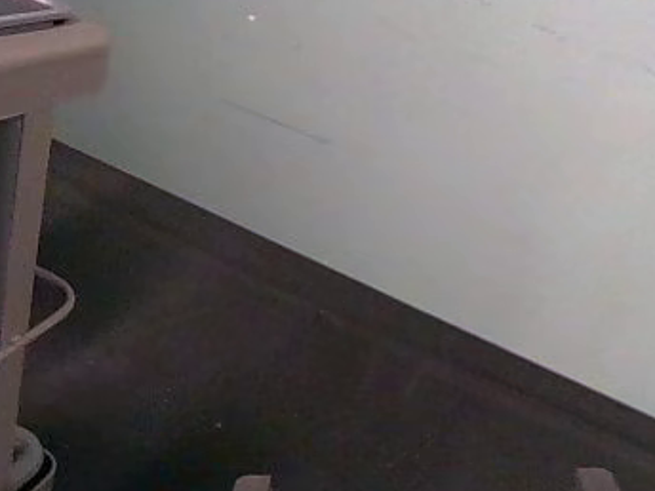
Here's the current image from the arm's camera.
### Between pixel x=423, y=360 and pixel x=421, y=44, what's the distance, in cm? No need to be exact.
~37 cm

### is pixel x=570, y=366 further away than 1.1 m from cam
no

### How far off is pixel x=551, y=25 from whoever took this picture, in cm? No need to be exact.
~62 cm

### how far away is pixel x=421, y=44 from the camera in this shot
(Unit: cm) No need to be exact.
~67 cm

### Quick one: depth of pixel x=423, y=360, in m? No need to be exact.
~0.39 m

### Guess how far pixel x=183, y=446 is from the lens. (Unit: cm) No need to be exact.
~30 cm

